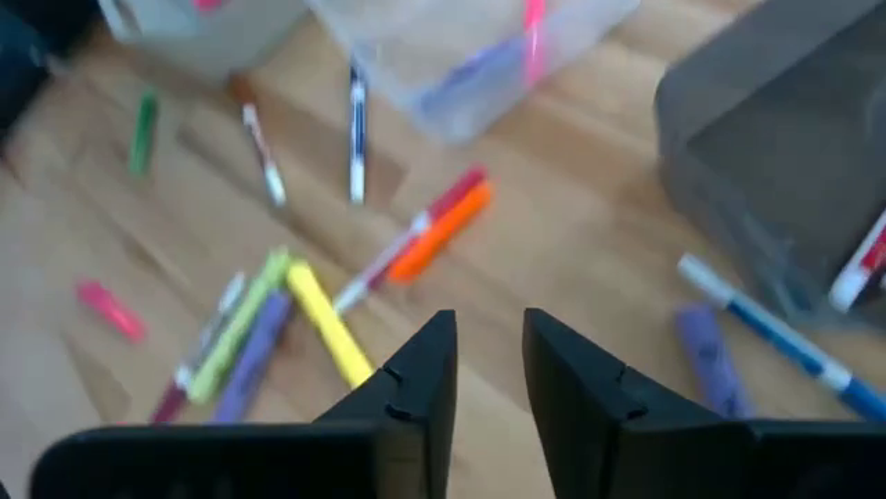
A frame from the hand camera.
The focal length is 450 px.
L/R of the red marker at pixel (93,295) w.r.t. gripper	left
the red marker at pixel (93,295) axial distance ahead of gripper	248 mm
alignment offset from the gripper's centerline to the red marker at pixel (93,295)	318 mm left; 116 mm down
